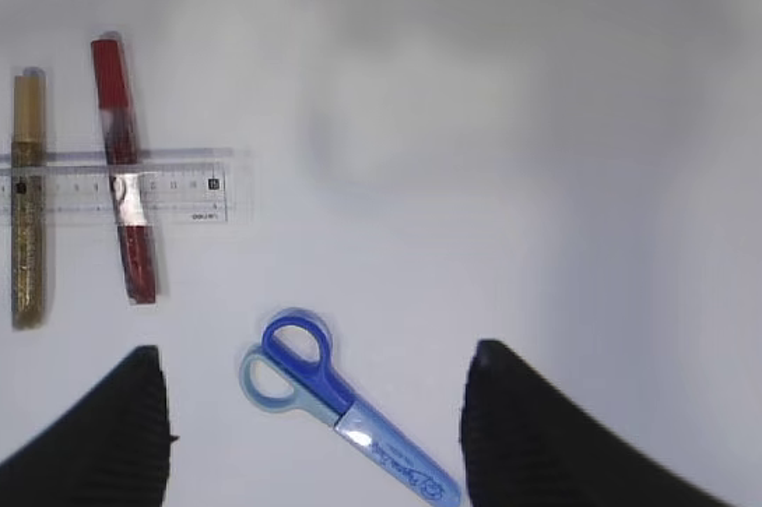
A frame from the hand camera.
Prompt: From the camera's view, which way would the gold glue tube have to be slid to move it away from the gripper, left or right?
1) left
2) right
Response: 1

Prompt: Would it be a mistake to describe the gold glue tube as being to the left of the blue scissors in this photo?
1) yes
2) no
Response: 2

